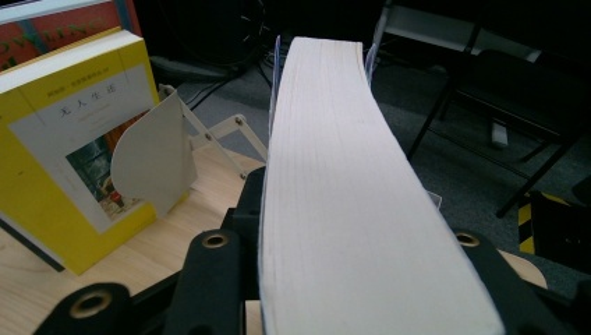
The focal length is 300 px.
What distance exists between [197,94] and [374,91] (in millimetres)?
1000

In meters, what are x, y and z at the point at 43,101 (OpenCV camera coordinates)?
(-0.169, -0.045, 0.202)

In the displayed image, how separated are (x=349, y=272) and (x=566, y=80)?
155.0 cm

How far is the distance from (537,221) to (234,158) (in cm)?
133.3

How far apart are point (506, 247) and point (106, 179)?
1.351 metres

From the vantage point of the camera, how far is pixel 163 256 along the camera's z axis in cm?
34.9

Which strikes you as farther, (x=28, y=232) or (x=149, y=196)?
(x=149, y=196)

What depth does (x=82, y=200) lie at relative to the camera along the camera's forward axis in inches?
10.81

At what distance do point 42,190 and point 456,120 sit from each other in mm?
1795

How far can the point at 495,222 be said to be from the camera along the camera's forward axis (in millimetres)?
1228

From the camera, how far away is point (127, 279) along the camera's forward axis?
1.075ft

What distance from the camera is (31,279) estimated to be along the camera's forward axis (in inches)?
12.59

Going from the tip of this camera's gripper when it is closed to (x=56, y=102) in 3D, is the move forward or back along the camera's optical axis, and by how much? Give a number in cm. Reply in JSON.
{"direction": "forward", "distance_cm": 9.7}

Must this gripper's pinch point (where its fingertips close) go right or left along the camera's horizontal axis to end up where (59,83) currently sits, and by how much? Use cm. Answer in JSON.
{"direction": "left", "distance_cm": 16.9}

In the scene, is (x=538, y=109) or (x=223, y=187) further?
(x=538, y=109)

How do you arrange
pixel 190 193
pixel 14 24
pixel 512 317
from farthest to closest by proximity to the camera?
1. pixel 190 193
2. pixel 14 24
3. pixel 512 317

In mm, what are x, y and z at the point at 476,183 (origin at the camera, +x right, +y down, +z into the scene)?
(815, 72, 1358)

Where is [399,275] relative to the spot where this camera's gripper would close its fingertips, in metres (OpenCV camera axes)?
(0.011, 0.014, -0.054)

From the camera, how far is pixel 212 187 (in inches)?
16.42

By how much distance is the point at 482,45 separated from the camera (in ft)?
5.083

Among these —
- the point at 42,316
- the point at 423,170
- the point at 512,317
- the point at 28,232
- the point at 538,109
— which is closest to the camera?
the point at 512,317

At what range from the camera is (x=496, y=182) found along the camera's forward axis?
4.514 ft

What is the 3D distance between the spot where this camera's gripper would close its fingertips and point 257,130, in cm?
136.9

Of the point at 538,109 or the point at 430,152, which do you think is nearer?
the point at 538,109

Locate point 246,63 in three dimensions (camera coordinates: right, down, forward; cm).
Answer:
(-27.2, -57.7, 168.3)

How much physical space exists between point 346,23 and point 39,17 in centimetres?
160.5

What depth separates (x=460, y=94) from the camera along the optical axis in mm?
1078
